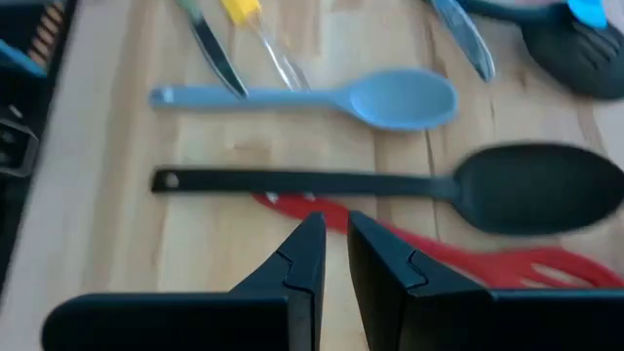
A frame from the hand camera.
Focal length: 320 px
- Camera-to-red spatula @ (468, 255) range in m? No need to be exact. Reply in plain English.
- Looking through the camera, the red spatula @ (468, 255) is about 0.22 m away.
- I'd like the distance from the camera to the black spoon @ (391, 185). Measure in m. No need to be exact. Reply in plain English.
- The black spoon @ (391, 185) lies at roughly 0.24 m from the camera.
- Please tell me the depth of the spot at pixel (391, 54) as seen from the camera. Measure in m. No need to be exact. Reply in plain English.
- From the lens, the spot at pixel (391, 54) is about 0.29 m away.
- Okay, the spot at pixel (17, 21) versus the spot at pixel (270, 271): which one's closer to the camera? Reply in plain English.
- In the depth comparison of the spot at pixel (17, 21) and the spot at pixel (270, 271), the closer one is the spot at pixel (270, 271).
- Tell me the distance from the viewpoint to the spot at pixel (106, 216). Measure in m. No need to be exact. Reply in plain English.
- The range from the camera to the spot at pixel (106, 216) is 0.28 m.
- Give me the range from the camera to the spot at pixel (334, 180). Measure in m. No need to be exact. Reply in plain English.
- In this image, the depth of the spot at pixel (334, 180) is roughly 0.24 m.
